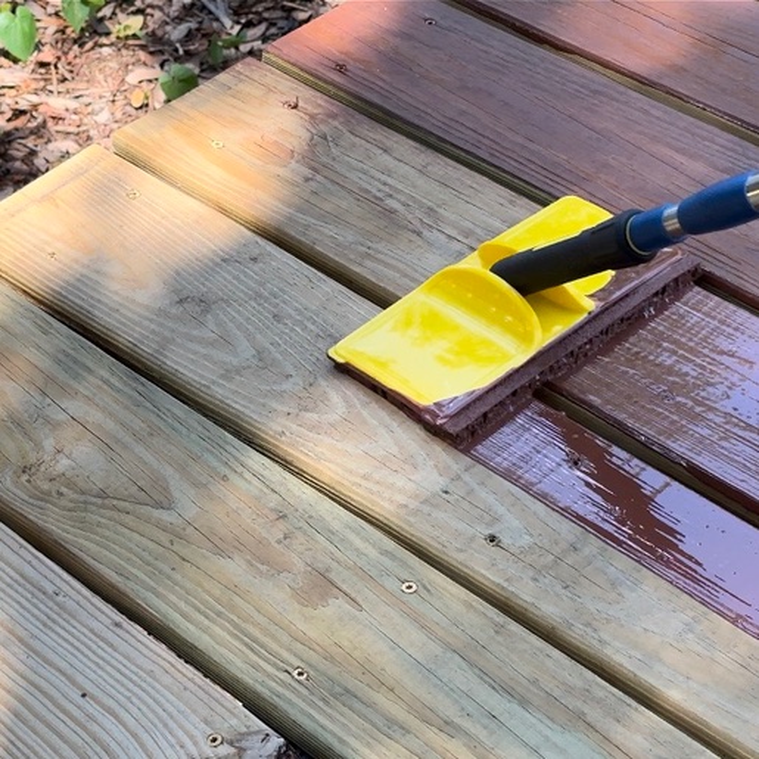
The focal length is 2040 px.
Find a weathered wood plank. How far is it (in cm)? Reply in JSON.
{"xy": [320, 180], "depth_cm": 153.4}
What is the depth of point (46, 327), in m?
1.42
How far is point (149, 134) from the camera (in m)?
1.57
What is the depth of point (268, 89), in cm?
161.9
